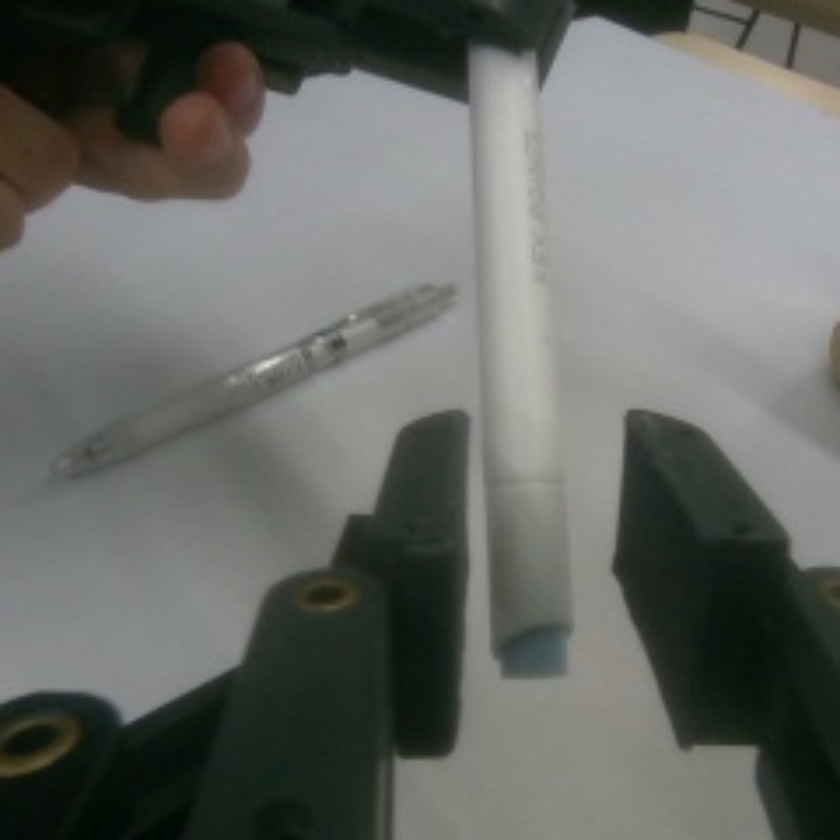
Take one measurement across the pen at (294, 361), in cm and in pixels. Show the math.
Actual span ≈ 14.5 cm
Endpoints: (55, 472), (452, 289)
Span in pixels = sqrt((452 - 55)^2 + (472 - 289)^2) = 437 px
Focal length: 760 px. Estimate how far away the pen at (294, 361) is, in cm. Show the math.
Distance = focal length * actual span / span in pixels = 760 * 14.5 / 437 = 25.2 cm
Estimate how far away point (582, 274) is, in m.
0.309
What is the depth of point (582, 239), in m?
0.329
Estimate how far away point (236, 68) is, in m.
0.161
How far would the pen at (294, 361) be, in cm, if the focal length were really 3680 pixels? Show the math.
Distance = focal length * actual span / span in pixels = 3680 * 14.5 / 437 = 122.1 cm
